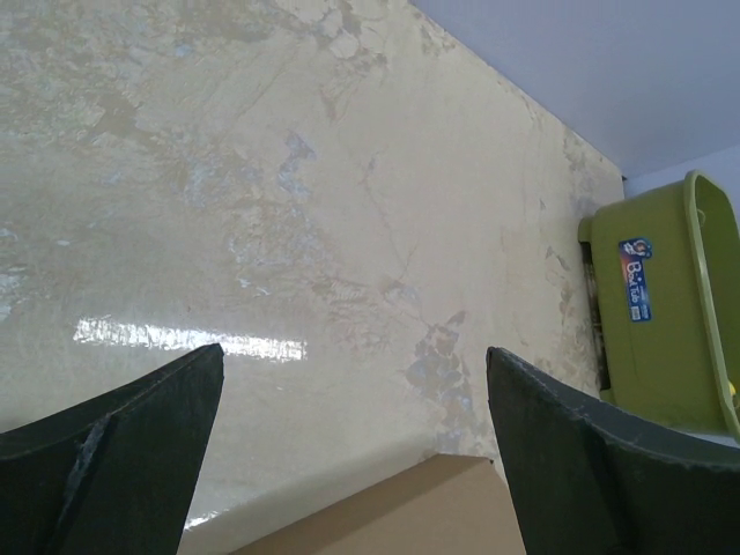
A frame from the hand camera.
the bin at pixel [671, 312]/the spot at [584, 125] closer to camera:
The bin at pixel [671, 312]
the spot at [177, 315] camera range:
0.30 m
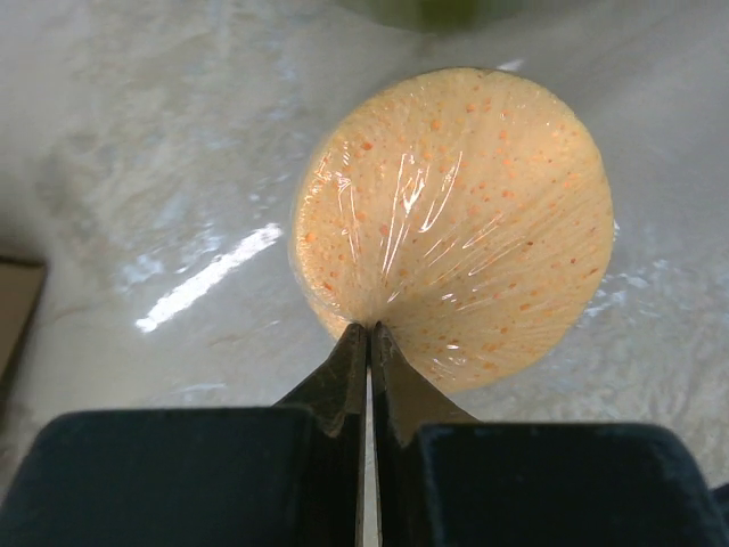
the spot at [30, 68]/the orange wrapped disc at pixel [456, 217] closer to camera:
The orange wrapped disc at pixel [456, 217]
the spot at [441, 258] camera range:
0.14 m
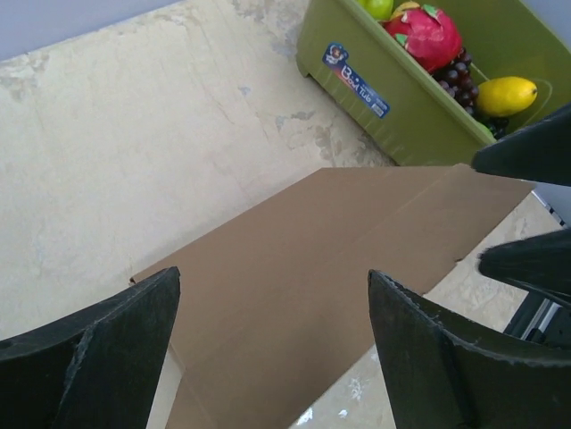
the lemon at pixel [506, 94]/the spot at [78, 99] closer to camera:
The spot at [78, 99]
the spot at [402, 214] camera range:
0.26 m
